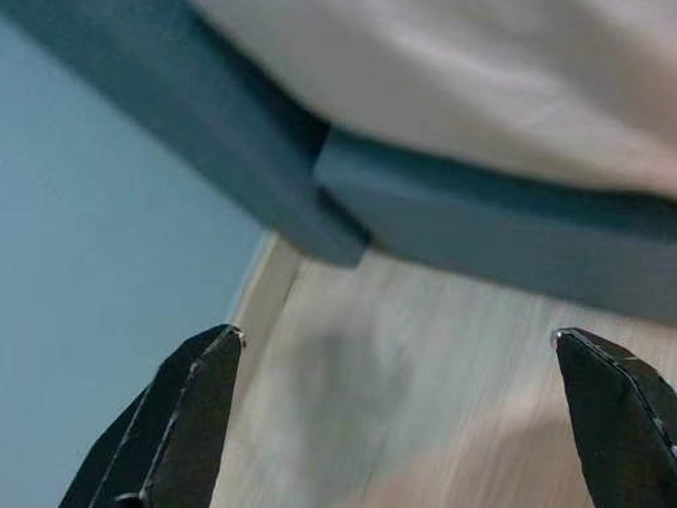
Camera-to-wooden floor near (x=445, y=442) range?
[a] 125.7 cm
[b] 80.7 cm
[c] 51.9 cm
c

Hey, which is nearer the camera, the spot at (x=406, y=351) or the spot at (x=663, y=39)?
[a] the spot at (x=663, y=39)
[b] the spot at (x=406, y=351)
a

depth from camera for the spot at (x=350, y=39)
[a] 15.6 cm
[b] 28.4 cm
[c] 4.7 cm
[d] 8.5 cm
b

